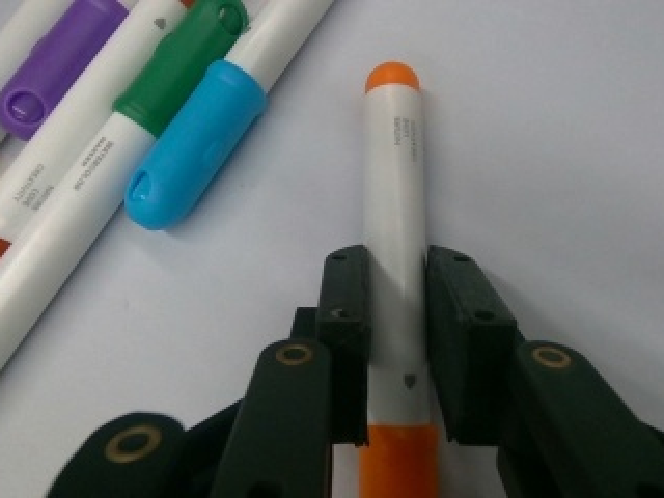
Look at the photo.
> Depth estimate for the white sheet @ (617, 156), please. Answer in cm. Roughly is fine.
Close to 12 cm.
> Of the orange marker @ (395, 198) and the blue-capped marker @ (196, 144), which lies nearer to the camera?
The orange marker sits closer.
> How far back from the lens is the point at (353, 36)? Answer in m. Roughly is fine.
Somewhere near 0.13 m.
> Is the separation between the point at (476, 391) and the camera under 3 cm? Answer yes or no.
no
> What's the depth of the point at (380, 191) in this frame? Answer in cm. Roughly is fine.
Around 9 cm.
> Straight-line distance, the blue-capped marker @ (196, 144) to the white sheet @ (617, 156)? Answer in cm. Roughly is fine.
It comes to 11 cm.
